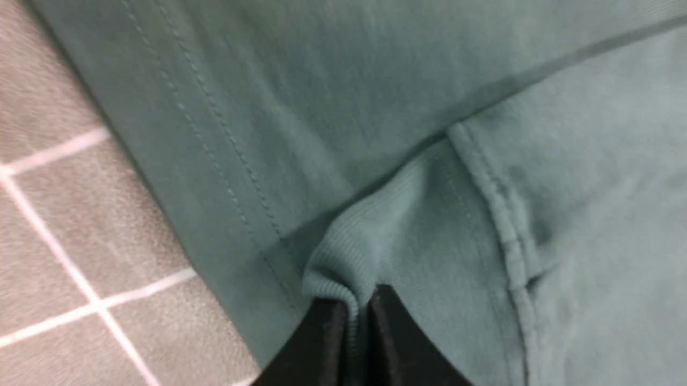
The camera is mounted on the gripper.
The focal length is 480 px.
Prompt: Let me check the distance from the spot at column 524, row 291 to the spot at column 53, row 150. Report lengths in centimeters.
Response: 12.3 cm

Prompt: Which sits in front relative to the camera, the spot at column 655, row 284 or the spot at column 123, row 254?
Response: the spot at column 123, row 254

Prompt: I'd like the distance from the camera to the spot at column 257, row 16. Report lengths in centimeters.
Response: 9.8 cm

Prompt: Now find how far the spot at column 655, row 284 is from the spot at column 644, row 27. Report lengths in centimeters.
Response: 7.5 cm

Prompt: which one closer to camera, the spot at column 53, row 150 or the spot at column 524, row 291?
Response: the spot at column 53, row 150

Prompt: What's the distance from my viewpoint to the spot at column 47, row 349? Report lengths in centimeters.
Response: 13.1 cm

